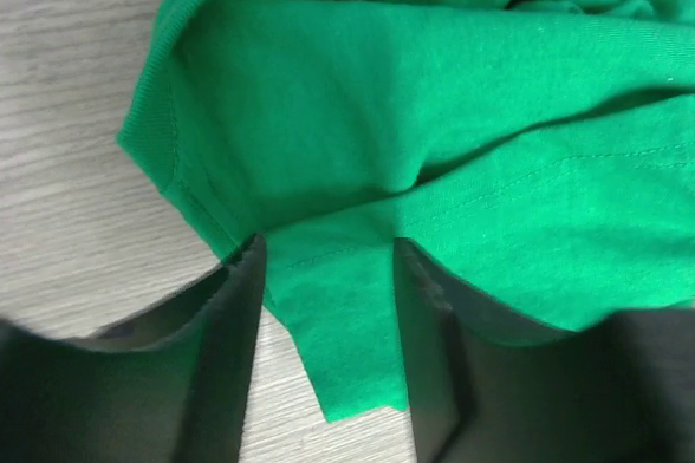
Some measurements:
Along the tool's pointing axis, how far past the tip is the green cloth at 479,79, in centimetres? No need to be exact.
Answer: 2 cm
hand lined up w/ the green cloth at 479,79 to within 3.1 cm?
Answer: no
